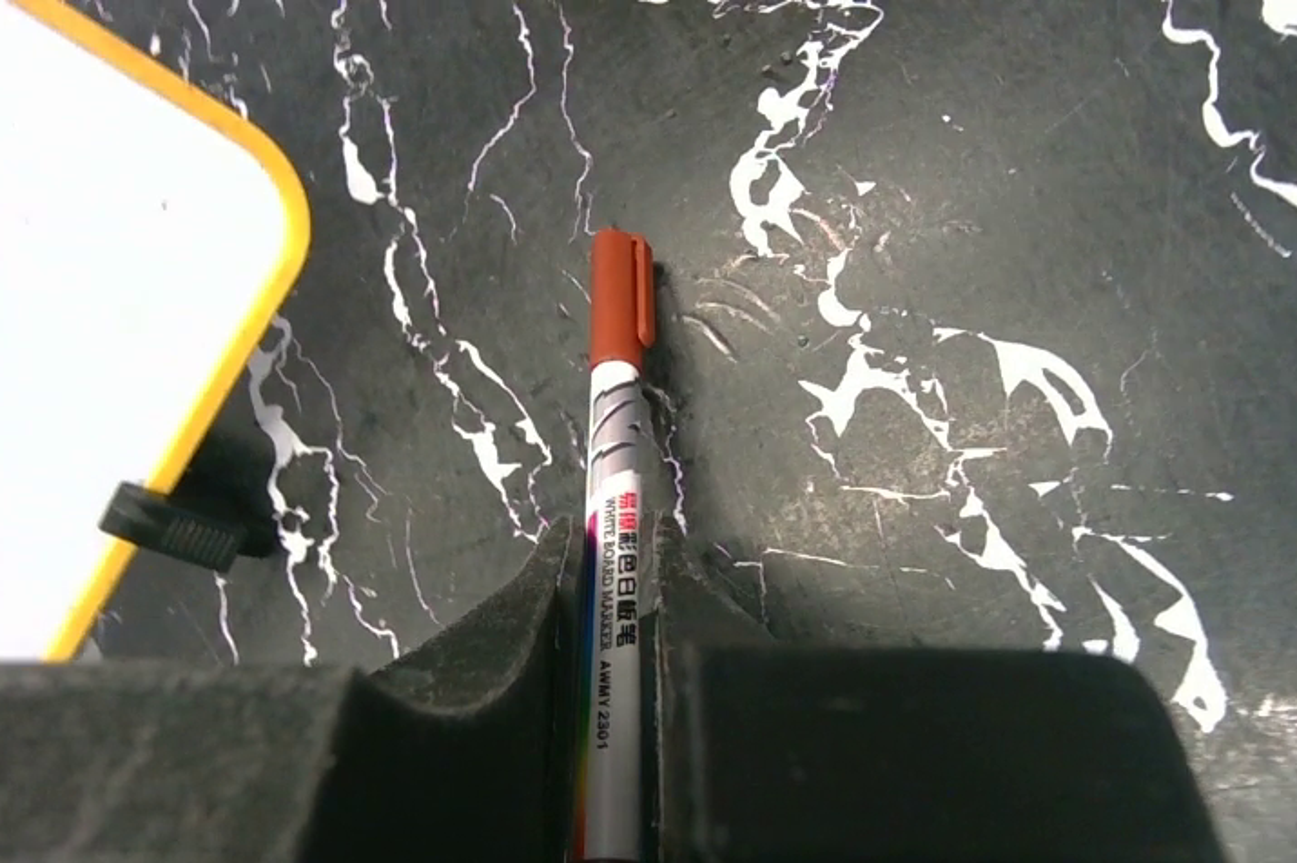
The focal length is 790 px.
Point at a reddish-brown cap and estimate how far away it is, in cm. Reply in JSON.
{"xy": [621, 252], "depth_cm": 17.9}
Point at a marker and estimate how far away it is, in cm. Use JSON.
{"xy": [606, 811], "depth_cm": 9.9}
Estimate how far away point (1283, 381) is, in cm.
13.8
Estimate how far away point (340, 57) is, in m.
0.243
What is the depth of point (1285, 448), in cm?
13.6
